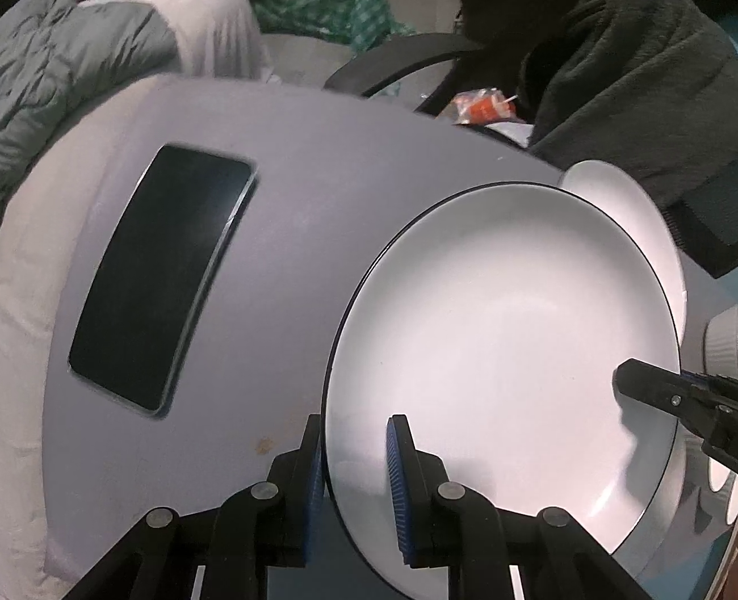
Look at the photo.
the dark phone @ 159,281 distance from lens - 0.159 m
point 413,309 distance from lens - 0.123 m
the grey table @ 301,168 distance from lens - 0.194 m
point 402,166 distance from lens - 0.208 m
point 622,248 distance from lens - 0.122 m
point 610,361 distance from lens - 0.132 m
